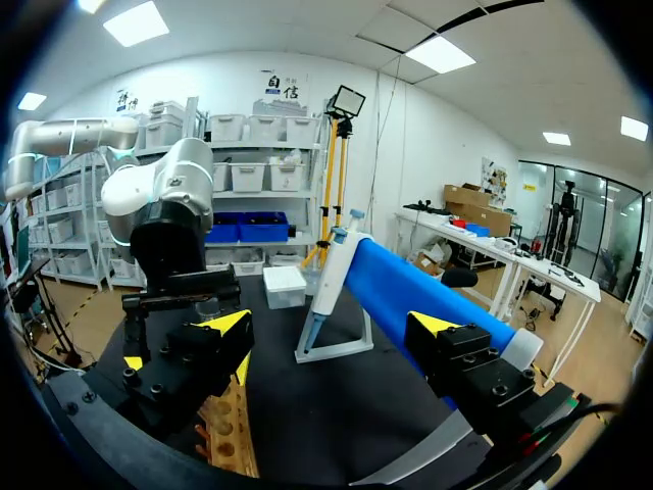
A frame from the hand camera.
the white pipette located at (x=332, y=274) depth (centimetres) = 26
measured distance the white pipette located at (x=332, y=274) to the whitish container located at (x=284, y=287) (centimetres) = 30
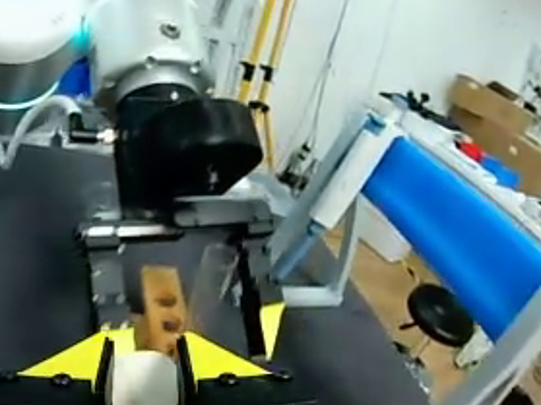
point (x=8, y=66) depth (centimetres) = 25
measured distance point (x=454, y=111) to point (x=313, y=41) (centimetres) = 156
